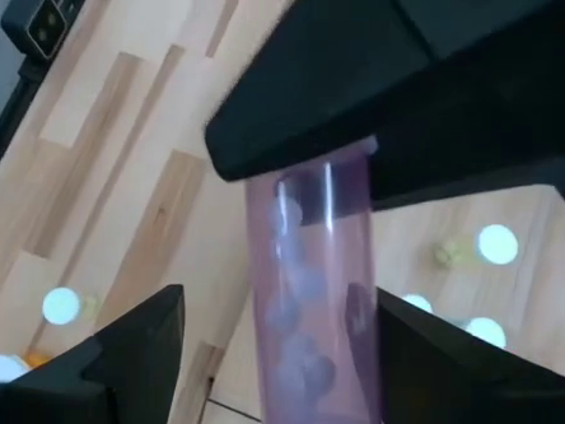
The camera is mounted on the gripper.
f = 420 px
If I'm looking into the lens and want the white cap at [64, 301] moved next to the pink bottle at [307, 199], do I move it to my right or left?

left

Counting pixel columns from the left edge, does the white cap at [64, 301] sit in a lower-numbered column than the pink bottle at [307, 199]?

yes

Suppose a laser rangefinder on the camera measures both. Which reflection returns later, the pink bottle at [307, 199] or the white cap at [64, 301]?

the white cap

